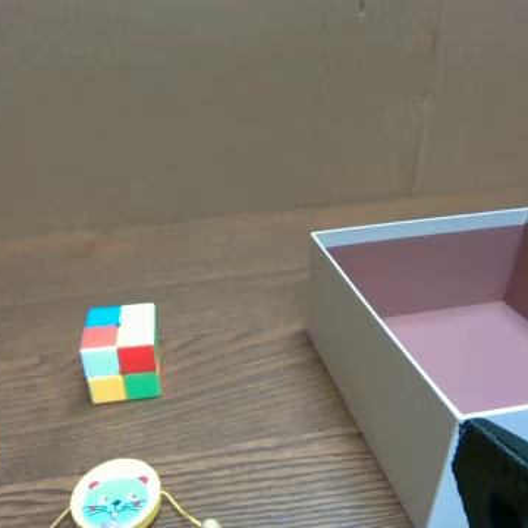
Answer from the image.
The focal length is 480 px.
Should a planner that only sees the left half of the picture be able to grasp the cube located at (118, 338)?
yes
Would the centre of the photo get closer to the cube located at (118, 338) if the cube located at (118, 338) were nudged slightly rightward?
yes
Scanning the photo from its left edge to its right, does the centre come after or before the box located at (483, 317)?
before
